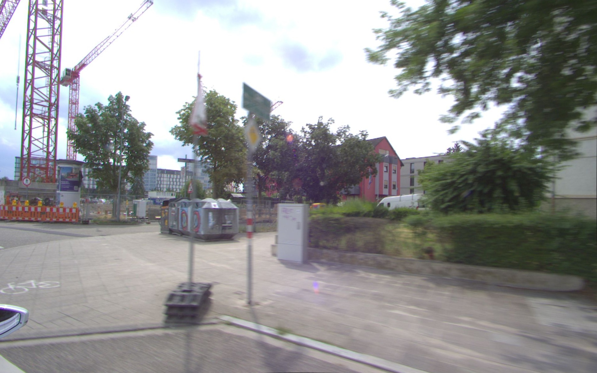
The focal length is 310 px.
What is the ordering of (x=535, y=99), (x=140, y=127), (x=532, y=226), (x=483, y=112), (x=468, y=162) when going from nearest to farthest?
(x=535, y=99) → (x=532, y=226) → (x=483, y=112) → (x=468, y=162) → (x=140, y=127)

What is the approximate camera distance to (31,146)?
26669 millimetres

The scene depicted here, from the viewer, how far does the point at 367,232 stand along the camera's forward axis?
25.0 feet

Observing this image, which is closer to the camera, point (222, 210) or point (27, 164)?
point (222, 210)

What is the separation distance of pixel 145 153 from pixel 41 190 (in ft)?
33.8

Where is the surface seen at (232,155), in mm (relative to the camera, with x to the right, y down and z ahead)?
(-3507, -1867, 16184)

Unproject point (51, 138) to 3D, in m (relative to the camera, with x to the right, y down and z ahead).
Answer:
(-23.78, -4.97, 29.31)

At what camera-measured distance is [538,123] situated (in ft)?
19.4

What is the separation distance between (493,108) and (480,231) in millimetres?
2586

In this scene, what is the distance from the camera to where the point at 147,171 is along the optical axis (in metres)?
24.3

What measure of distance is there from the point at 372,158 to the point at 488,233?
50.3ft

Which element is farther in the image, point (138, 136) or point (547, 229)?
point (138, 136)

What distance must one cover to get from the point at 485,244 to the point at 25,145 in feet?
119

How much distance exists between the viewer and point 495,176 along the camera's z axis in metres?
9.09

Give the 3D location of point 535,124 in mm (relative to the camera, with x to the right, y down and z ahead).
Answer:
(4614, -1262, 5949)

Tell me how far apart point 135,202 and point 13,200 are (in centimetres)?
751

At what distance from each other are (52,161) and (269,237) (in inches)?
1067

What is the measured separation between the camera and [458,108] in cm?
574

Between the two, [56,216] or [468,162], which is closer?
[468,162]

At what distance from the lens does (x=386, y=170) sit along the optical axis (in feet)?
181

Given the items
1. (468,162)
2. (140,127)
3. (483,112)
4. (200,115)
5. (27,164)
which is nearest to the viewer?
(200,115)

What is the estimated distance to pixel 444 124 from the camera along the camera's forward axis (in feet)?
19.2

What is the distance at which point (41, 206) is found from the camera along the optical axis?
20.5m
